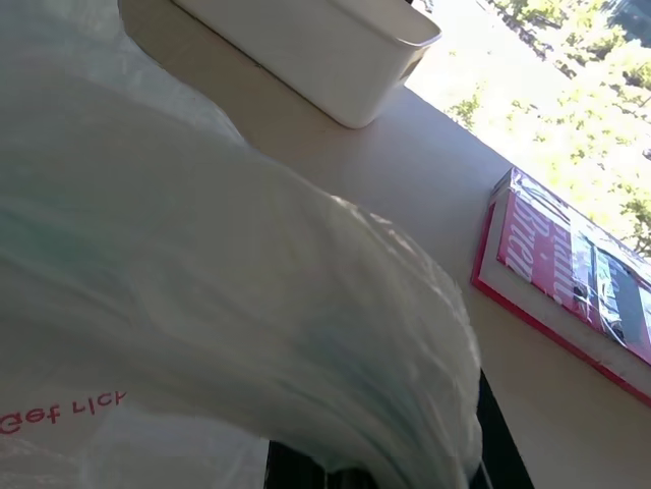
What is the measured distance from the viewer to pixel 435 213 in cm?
34.2

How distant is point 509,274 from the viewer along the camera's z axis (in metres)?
0.287

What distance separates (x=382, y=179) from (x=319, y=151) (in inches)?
2.31

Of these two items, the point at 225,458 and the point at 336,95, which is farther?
the point at 336,95

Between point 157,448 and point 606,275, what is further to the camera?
point 606,275

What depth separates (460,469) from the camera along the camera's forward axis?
6.1 cm

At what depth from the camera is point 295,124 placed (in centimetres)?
33.9

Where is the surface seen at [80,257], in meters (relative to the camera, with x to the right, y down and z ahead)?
(-0.082, 0.004, 0.137)

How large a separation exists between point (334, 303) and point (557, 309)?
24.8 centimetres

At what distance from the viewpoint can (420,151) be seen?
15.73 inches

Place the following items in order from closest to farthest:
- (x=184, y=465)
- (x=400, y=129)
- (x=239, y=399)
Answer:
(x=239, y=399) → (x=184, y=465) → (x=400, y=129)

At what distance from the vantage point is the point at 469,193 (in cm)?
38.9

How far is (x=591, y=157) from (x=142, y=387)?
5.082ft

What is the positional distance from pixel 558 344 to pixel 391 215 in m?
0.156

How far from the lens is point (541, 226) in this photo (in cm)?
33.7

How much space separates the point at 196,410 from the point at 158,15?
360 mm

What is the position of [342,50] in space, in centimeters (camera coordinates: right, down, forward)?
(1.7, -15.6, 32.1)

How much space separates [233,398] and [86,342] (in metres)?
0.068

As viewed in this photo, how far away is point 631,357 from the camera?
0.278 metres

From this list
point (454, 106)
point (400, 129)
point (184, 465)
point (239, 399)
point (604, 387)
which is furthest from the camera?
point (454, 106)

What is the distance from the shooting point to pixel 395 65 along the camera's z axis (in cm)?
31.0

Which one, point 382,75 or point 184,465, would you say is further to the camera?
point 382,75

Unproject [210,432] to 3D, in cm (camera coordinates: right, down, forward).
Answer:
(-3.9, 6.5, 13.9)
